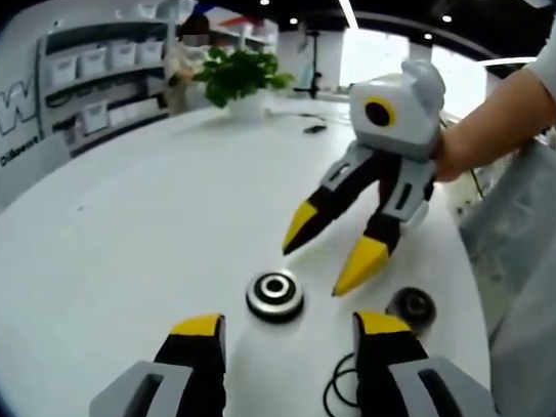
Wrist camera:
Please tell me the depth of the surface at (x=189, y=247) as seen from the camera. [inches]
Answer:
8.4
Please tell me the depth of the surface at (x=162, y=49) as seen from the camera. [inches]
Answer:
63.6
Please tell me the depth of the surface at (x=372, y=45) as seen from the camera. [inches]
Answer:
134.9
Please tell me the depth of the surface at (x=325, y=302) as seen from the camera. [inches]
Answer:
6.3
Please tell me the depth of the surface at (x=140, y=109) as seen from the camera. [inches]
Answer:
75.4
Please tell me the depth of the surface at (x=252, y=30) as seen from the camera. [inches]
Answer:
113.3
